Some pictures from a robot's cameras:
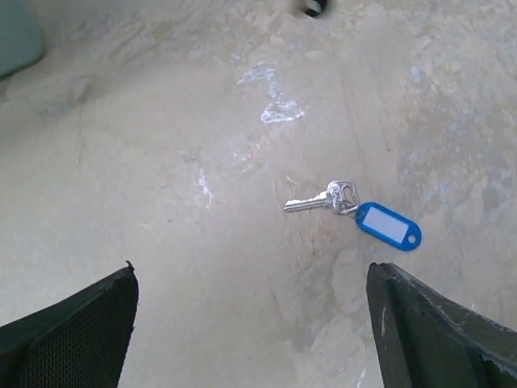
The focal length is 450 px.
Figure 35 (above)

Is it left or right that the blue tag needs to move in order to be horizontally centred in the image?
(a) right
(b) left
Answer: b
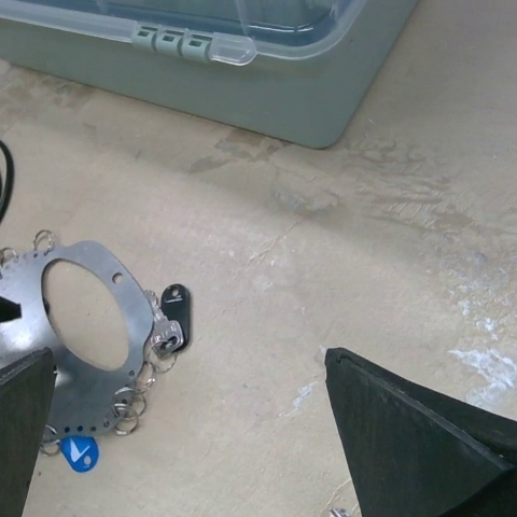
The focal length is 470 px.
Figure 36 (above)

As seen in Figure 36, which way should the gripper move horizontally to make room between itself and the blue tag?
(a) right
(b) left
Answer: a
